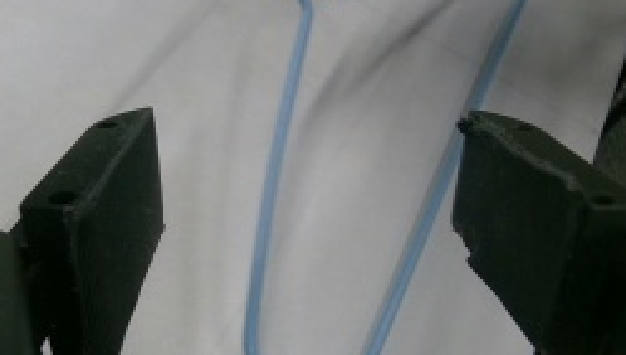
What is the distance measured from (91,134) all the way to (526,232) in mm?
76

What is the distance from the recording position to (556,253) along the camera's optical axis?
0.083 metres

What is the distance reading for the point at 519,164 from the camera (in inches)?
3.69

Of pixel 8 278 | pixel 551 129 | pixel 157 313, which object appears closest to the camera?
pixel 8 278

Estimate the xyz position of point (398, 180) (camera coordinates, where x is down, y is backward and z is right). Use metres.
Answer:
(0.001, -0.246, 0.037)

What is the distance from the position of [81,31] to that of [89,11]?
0.013 meters

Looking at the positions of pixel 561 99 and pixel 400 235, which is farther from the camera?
pixel 561 99

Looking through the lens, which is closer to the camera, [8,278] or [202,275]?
[8,278]

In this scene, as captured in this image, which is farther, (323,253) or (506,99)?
(506,99)

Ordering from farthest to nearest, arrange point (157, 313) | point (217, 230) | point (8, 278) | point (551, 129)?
point (551, 129), point (217, 230), point (157, 313), point (8, 278)

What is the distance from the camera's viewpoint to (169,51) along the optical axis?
0.829 feet

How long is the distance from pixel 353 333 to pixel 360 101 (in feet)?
0.361

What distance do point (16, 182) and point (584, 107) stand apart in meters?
0.274

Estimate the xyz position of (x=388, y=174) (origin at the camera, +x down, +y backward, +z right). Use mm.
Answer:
(-1, -246, 33)

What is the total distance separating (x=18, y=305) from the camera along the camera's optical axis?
0.062 metres

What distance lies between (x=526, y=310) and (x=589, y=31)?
284 millimetres

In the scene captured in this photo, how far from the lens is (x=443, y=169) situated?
254 millimetres

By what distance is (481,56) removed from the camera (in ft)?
0.970

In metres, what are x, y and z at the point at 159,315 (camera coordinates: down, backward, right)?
(0.051, -0.193, -0.056)

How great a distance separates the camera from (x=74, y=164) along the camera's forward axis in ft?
0.278

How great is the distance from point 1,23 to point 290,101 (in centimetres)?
13.7

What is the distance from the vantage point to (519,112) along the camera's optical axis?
0.281 meters

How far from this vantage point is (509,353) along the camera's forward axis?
21.8cm
